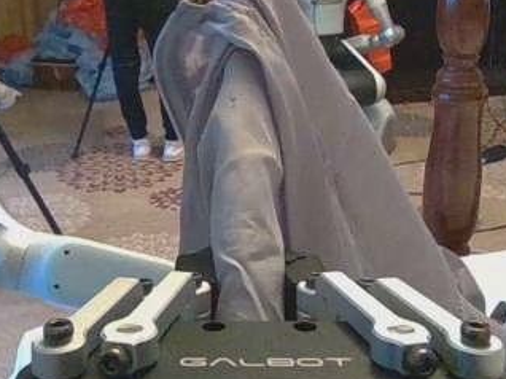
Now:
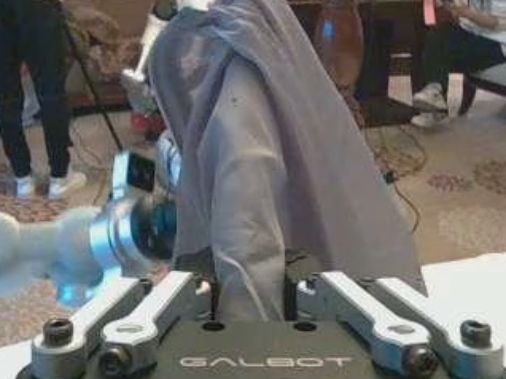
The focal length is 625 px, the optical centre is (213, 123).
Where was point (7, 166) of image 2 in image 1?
[124, 128]
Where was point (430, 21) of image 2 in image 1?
out of view
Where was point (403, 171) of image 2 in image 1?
out of view
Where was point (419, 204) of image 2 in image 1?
out of view
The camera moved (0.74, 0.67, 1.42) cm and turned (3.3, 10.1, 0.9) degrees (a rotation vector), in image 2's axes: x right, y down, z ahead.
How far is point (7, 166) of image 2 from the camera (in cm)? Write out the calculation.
Match in image 1: (124, 128)
Lens distortion: small
With the camera's turn undone = (124, 128) rotated by (-3.3, -10.1, -0.9) degrees = (7, 167)
Disparity in y = 167 − 166 = 1 px, too small to triangulate
Estimated depth ≈ 318.2 cm
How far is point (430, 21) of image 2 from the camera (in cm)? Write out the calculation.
Match in image 1: out of view, so can't triangulate
Estimated depth ≈ 375.1 cm
